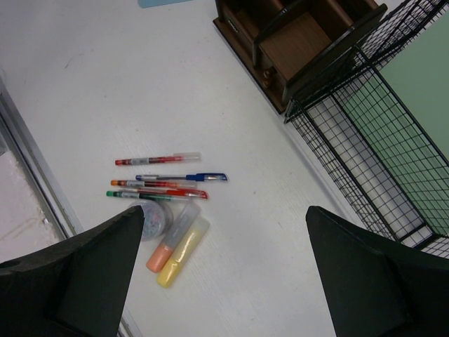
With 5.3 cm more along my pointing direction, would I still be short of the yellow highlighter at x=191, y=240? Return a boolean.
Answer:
true
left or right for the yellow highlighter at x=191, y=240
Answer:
left
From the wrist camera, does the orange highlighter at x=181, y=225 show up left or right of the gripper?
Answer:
left
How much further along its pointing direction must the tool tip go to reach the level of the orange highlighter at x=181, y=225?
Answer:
about 141 mm
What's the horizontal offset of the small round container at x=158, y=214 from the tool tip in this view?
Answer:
97 mm to the left
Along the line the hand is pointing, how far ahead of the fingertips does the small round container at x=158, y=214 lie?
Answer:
about 136 mm
